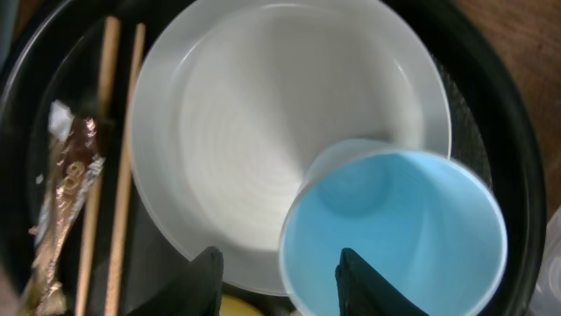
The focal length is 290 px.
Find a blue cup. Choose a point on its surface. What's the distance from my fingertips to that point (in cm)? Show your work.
Where the fingertips would meet: pixel (277, 261), depth ≈ 9.5 cm
Blue cup: pixel (392, 203), depth ≈ 16.7 cm
Ahead = object depth - fingertip depth = 16.7 - 9.5 = 7.2 cm
Right of the fingertips ≈ 6.8 cm
Down from the fingertips ≈ -0.8 cm
Distance = √(ahead² + right² + down²) = √(7.2² + 6.8² + (-0.8)²) = 9.9 cm
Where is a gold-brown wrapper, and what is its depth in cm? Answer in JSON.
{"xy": [74, 169], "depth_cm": 18.0}
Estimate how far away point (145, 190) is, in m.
0.180
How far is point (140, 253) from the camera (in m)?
0.215
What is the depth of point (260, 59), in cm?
17.1
